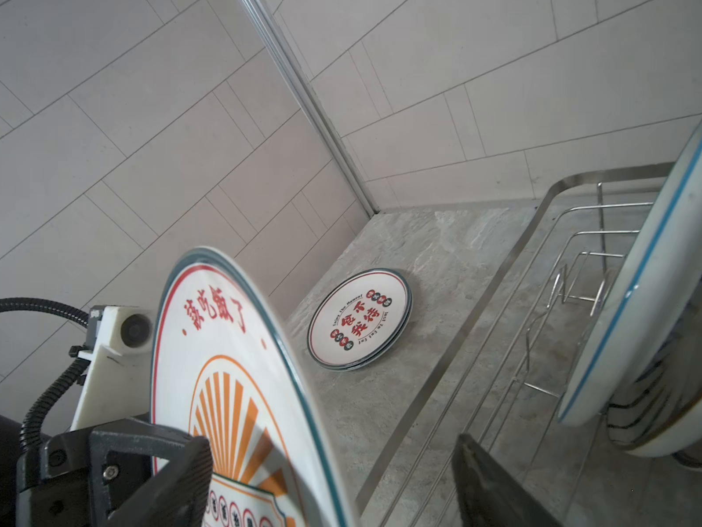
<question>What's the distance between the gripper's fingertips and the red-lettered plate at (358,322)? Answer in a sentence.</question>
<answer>Measured at the fingertips, my distance to the red-lettered plate at (358,322) is 425 millimeters.</answer>
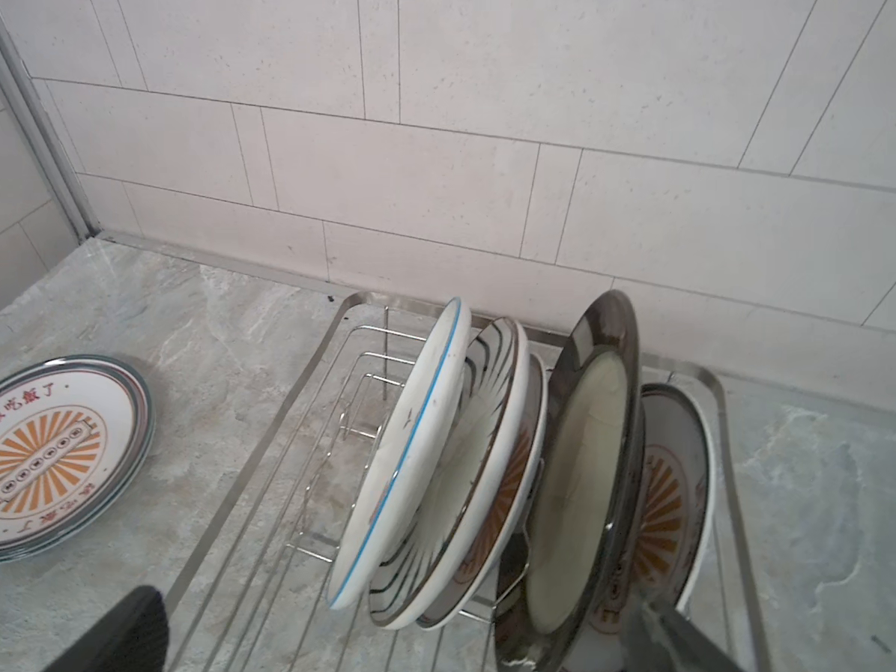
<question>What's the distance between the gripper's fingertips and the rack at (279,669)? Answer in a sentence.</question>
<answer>Measured at the fingertips, my distance to the rack at (279,669) is 326 millimeters.</answer>
